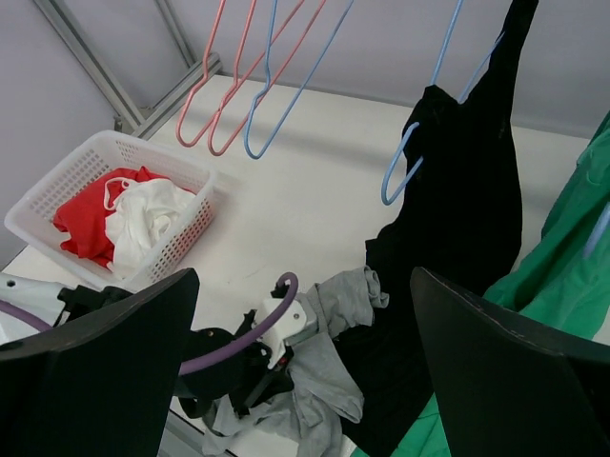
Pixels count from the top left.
The black garment at x=456, y=228 left of the gripper? -> No
Tell me whether the jaws would still fall short of the black garment at x=456, y=228 once pushed 12 cm along their axis. -> Yes
